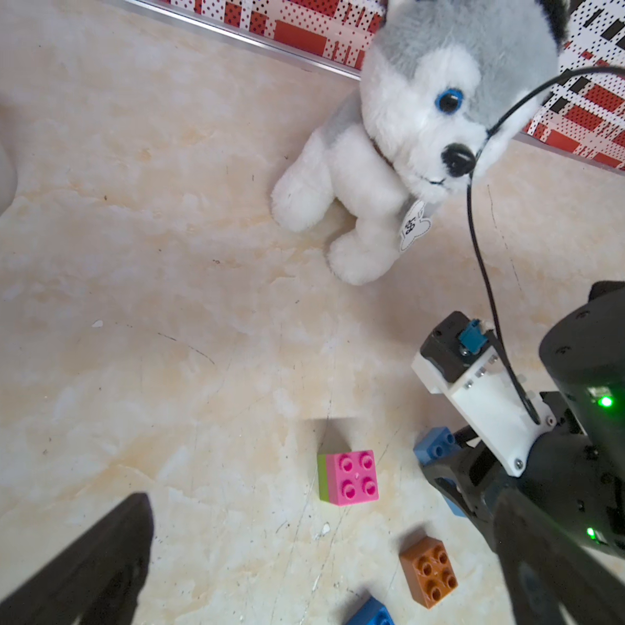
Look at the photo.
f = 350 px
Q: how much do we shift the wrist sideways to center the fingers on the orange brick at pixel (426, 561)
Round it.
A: Right: 8 cm.
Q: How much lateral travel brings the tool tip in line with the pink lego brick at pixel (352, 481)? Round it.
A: Right: 2 cm.
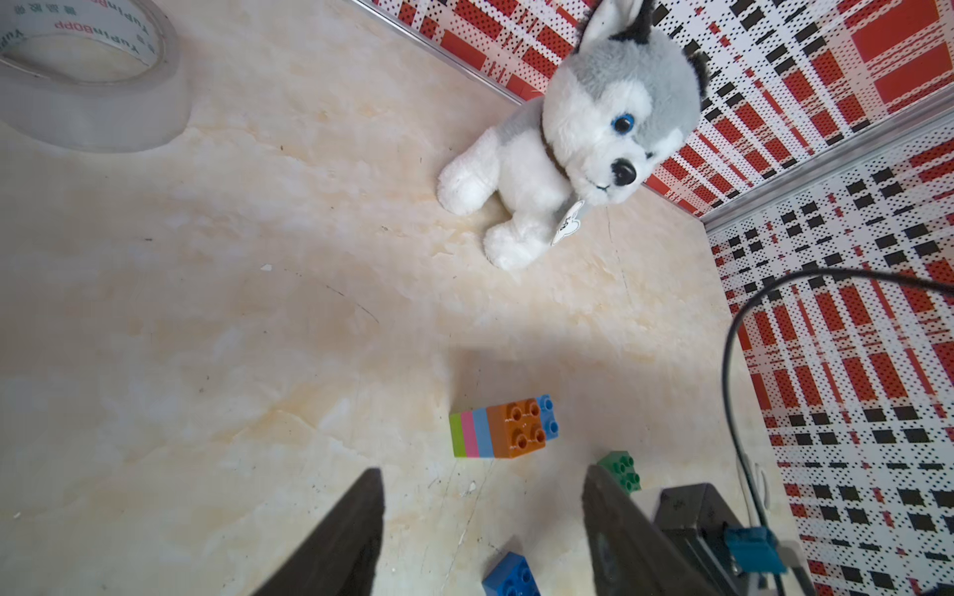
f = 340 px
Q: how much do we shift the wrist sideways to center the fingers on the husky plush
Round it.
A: Right: 7 cm.
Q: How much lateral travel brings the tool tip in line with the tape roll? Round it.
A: Left: 21 cm.
